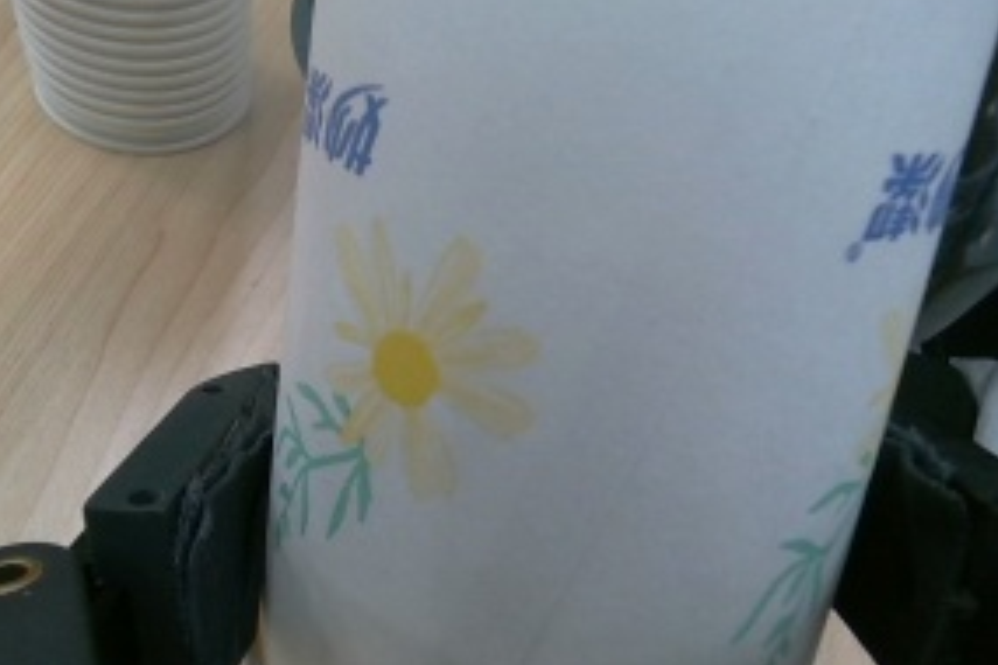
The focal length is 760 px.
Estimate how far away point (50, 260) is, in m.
0.23
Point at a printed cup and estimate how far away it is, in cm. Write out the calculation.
Location: (138, 50)
Opposite edges: (33, 70), (250, 70)
Size in the image = 250 − 33 = 217 px
Physical size ≈ 6.8 cm
Distance = focal length × physical size / size in the image = 760 × 6.8 / 217 = 23.8 cm
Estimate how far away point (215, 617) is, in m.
0.07
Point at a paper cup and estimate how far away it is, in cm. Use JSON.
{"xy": [628, 173], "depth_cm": 4.9}
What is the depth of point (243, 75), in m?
0.26
